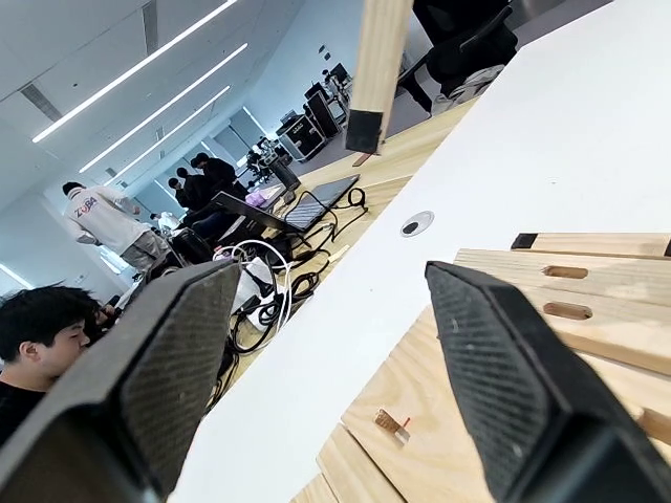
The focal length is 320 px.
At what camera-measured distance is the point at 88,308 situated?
3.023 feet

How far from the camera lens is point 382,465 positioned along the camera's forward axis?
0.739 feet

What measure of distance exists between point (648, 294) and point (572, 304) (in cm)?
4.0

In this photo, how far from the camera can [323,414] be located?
1.103 feet

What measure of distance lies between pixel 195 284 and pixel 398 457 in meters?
0.212

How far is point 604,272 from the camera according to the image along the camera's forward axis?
228mm

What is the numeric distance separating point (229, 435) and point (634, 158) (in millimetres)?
557

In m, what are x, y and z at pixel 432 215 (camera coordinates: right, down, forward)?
(0.153, -0.068, 0.491)

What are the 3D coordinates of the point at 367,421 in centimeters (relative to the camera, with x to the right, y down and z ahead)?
(2.8, 13.3, 26.0)

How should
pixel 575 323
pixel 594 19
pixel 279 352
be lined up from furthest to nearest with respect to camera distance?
1. pixel 594 19
2. pixel 279 352
3. pixel 575 323

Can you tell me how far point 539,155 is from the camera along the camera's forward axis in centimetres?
42.8

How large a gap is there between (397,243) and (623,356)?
0.328 meters

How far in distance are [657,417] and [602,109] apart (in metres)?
0.419

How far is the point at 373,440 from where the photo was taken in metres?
0.244

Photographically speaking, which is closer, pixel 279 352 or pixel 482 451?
pixel 482 451

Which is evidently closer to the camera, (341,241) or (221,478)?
(221,478)

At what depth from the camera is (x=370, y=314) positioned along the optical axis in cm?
40.8

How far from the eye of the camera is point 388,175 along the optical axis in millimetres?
813

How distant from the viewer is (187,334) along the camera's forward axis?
7.0 cm

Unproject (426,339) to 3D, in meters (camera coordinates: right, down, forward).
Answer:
(0.083, 0.072, 0.285)

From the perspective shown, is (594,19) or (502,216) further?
(594,19)

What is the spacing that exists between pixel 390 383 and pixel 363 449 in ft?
0.180

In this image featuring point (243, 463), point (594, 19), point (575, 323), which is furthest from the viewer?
point (594, 19)
